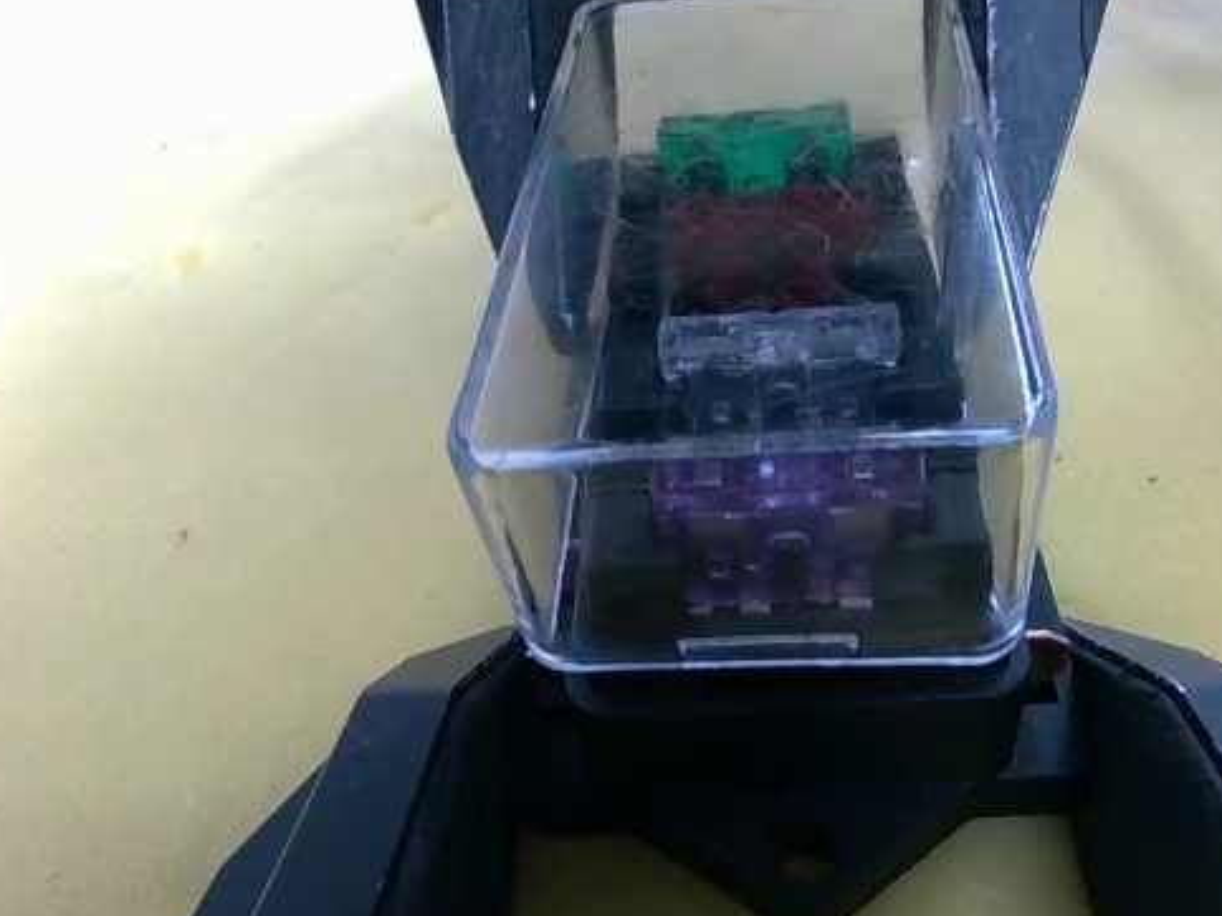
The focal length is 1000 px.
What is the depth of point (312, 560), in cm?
12.2
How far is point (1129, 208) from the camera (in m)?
0.162
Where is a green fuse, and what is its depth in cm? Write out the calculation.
Pixel: (747, 150)
Opposite edges: (661, 159), (848, 143)
Span in pixels = sqrt((848 - 661)^2 + (159 - 143)^2) = 188 px
Real span ≈ 1.9 cm
Depth = focal length * real span / span in pixels = 1000 * 1.9 / 188 = 10.1 cm
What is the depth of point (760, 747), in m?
0.080
